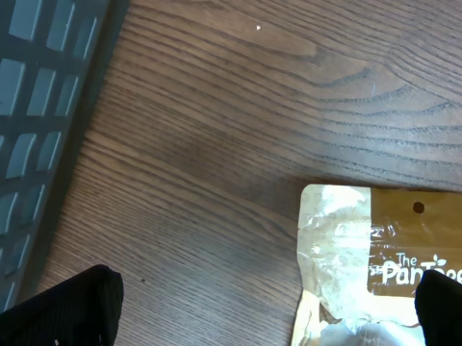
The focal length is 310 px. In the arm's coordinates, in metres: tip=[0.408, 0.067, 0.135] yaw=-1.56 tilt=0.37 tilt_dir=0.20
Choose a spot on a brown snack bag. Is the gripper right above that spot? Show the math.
Brown snack bag: pixel (380, 234)
Where the gripper would land: (277, 200)
Gap right in the picture ≈ 0.064 m
Gap up in the picture ≈ -0.012 m
Picture right, in the arm's axes = (cos(yaw), sin(yaw)) = (cos(-1.56), sin(-1.56)) = (0.011, -1.000)
Picture up, in the arm's axes = (-sin(yaw), cos(yaw)) = (1.000, 0.011)
Move = gap right × picture right + gap up × picture up = 0.064 × (0.011, -1.000) + (-0.012) × (1.000, 0.011) = (-0.011, -0.064) m
Target = tip + move = (0.408, 0.067) + (-0.011, -0.064) = (0.397, 0.003) m
Distance to move = √((-0.011)² + (-0.064)²) = 0.065 m
Lined up (within 0.02 m)? 0.065 ≥ 0.02, so no
